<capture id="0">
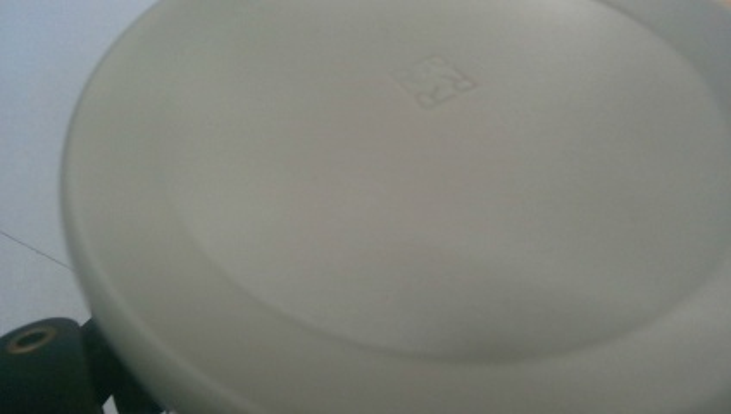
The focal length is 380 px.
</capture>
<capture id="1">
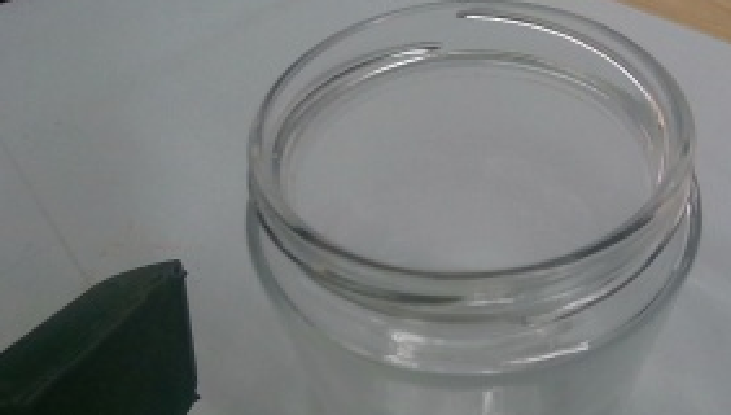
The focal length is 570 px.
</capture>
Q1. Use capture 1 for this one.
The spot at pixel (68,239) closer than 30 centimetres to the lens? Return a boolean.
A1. true

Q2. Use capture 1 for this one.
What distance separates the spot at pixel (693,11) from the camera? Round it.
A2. 32 centimetres

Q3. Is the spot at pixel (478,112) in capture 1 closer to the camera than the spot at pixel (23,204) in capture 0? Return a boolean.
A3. false

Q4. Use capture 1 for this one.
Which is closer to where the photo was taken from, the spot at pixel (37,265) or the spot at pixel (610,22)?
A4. the spot at pixel (37,265)

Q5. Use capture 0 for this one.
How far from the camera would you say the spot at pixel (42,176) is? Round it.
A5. 18 centimetres

